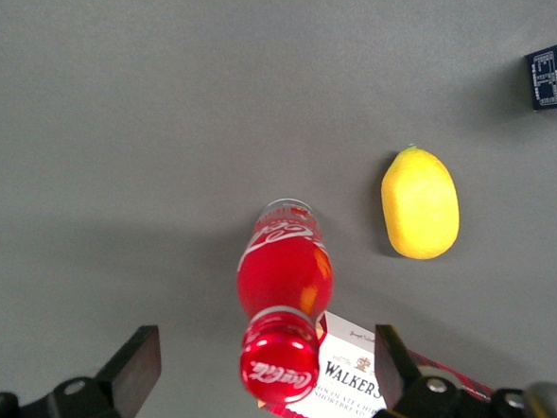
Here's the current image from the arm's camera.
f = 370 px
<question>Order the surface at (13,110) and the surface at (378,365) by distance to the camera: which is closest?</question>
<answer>The surface at (378,365).</answer>
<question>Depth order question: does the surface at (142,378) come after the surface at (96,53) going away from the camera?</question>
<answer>No.</answer>
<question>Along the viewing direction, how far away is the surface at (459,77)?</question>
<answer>27.5 centimeters.</answer>
